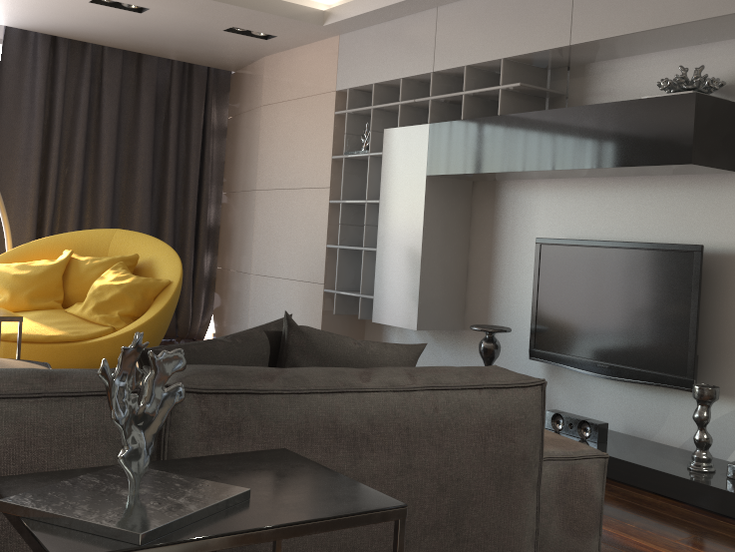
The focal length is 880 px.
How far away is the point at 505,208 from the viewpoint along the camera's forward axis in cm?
535

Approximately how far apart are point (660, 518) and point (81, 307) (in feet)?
11.9

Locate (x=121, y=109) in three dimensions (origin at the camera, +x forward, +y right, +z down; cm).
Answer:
(766, -213, -144)

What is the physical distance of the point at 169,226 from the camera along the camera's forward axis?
7918mm

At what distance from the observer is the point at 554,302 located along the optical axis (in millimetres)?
4802

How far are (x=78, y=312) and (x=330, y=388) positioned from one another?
3.75m

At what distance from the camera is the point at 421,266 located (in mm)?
5419

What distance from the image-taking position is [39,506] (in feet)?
4.60

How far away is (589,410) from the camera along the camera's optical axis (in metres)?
4.75

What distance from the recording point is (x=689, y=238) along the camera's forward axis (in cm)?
424

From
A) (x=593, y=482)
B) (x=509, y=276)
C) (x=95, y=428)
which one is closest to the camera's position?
(x=95, y=428)

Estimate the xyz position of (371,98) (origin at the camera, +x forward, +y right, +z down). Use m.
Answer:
(6.27, 0.03, -1.28)

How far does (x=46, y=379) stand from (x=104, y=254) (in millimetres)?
4392

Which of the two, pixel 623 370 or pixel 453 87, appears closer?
pixel 623 370

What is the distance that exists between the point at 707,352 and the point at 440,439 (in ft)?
7.90

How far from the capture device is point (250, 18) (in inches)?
236

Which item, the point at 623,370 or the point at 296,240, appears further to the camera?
the point at 296,240

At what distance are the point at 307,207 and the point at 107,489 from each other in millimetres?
5152

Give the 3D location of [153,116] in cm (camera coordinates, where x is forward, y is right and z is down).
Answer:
(771, -186, -139)

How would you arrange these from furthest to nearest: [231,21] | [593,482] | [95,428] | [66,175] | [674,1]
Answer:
[66,175]
[231,21]
[674,1]
[593,482]
[95,428]

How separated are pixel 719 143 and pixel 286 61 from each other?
154 inches

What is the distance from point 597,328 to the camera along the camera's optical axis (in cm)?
454

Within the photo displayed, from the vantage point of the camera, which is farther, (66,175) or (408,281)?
(66,175)
